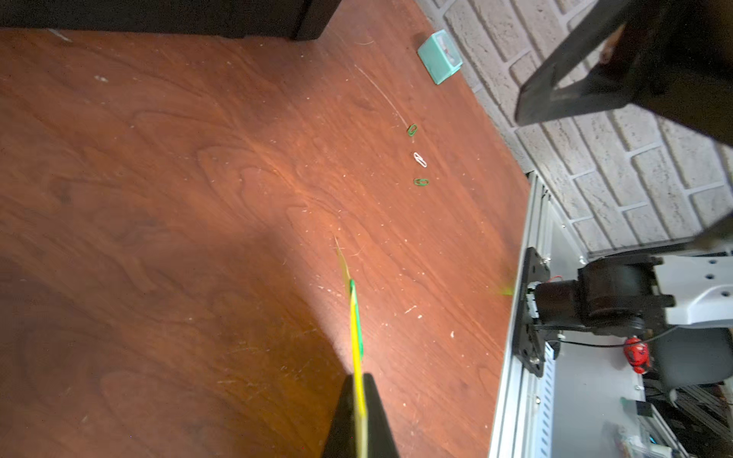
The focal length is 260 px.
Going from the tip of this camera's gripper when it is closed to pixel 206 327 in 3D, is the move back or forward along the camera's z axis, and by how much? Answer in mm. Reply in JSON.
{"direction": "forward", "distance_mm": 72}

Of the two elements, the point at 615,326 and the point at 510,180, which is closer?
the point at 615,326

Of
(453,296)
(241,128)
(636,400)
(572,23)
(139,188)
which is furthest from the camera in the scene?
(636,400)

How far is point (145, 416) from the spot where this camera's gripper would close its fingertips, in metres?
0.136

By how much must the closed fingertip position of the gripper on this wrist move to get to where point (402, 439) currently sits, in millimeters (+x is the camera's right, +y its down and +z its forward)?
(37, 121, 136)

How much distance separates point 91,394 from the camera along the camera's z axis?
133 millimetres

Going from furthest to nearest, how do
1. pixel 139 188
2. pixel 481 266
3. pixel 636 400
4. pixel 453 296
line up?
pixel 636 400 → pixel 481 266 → pixel 453 296 → pixel 139 188

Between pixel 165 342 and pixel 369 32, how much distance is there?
39.1 cm

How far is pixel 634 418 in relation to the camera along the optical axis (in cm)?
57.2

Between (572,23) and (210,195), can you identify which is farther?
(572,23)

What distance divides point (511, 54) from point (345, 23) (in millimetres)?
334

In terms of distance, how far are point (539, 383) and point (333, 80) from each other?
485 mm

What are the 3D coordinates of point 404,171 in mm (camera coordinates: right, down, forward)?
(54, -75, 320)

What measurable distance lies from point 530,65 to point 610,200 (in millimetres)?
325

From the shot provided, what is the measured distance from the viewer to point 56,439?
12.3cm

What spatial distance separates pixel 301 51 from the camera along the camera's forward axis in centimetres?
26.8

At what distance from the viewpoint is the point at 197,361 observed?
0.161m

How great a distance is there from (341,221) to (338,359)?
0.372 feet

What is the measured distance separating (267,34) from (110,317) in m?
0.242

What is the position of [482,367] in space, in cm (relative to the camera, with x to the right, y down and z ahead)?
(15.2, 15.3, 32.1)

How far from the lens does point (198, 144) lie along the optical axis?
0.190 metres

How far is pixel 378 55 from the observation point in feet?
1.136

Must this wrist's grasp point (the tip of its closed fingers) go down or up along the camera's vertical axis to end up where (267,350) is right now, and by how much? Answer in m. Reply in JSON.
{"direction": "down", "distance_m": 0.026}

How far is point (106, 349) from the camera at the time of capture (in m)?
0.140

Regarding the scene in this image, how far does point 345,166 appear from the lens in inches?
10.47

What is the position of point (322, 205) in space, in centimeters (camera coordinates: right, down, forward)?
(-3.6, -2.6, 23.9)
